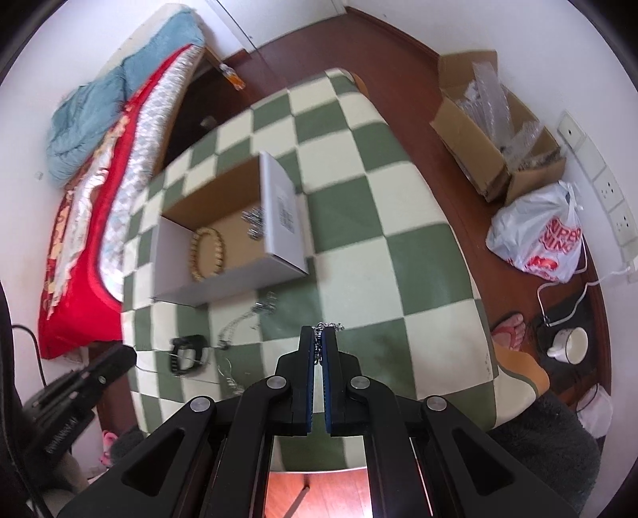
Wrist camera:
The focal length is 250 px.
the spot at pixel (492, 113) vs the spot at pixel (262, 104) depth delta (centimetres): 11.1
the spot at pixel (257, 230) or the spot at pixel (390, 88) in front: spot at pixel (257, 230)
line length the spot at pixel (390, 88) to the spot at pixel (393, 283) (centimetres): 105.1
the spot at pixel (484, 413) distance from the spot at pixel (257, 230) (centimetres): 32.0
lens-to-spot at pixel (484, 413) distance (centimetres): 16.1
nearest to cam (the spot at pixel (128, 199)|the spot at pixel (393, 283)): spot at pixel (393, 283)
